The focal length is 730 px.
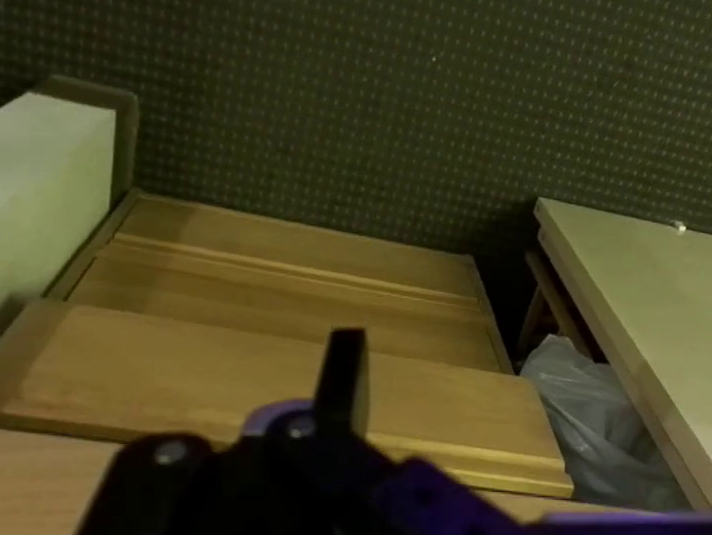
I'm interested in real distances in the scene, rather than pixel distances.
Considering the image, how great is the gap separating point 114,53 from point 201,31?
15.0 centimetres

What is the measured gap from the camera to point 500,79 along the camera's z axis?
1291 millimetres

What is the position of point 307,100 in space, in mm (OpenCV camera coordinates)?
(-83, -294, 1316)

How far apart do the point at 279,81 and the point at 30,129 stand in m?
0.408

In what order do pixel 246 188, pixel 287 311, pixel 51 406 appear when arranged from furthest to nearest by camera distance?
pixel 246 188, pixel 287 311, pixel 51 406

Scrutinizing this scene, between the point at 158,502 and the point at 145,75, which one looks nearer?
the point at 158,502

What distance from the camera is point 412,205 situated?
1404mm

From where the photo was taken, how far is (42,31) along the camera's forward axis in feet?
4.157

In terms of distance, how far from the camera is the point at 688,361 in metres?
0.893

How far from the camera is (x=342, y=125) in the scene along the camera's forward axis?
1334 mm

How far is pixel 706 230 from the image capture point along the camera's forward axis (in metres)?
1.417

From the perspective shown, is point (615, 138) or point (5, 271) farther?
point (615, 138)

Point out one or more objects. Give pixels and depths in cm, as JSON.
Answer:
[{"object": "grey plastic bag", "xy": [599, 424], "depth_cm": 94.8}]

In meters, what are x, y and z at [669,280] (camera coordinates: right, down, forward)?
(0.506, 0.021, 1.138)

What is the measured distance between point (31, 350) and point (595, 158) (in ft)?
3.307

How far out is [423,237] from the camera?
4.703 feet

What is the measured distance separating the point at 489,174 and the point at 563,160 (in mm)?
142

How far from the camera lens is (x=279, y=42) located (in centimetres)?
127.0
